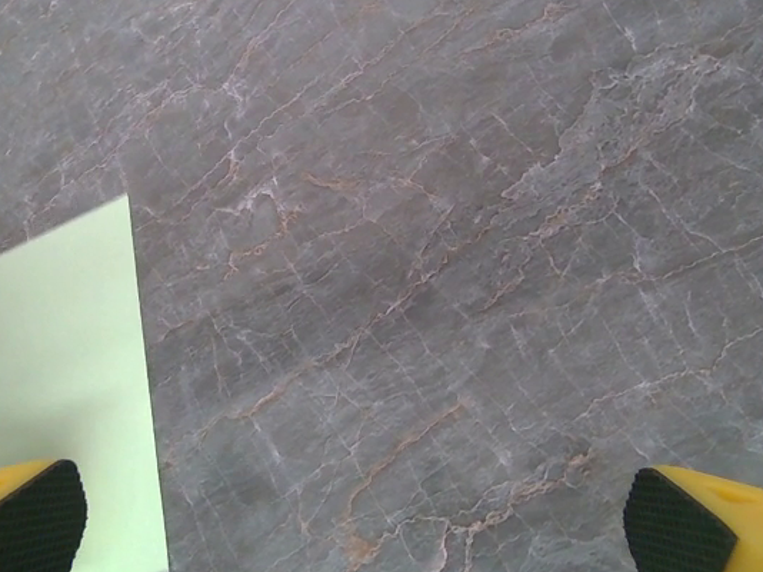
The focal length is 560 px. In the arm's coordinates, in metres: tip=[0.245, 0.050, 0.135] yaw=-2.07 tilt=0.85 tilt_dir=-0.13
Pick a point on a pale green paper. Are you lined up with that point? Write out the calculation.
Pale green paper: pixel (19, 366)
Where the gripper would land, going straight down: (481, 474)
Gap right in the image ≈ -0.238 m
Gap up in the image ≈ 0.052 m
Image right, in the arm's axes = (cos(yaw), sin(yaw)) = (cos(-2.07), sin(-2.07)) = (-0.479, -0.878)
Image up, in the arm's axes = (-sin(yaw), cos(yaw)) = (0.878, -0.479)
Move = gap right × image right + gap up × image up = -0.238 × (-0.479, -0.878) + 0.052 × (0.878, -0.479) = (0.160, 0.184) m
New position = tip + move = (0.245, 0.050) + (0.160, 0.184) = (0.405, 0.234) m
Length of the move = √(0.160² + 0.184²) = 0.244 m
Lined up (within 0.02 m)? 0.244 ≥ 0.02, so no
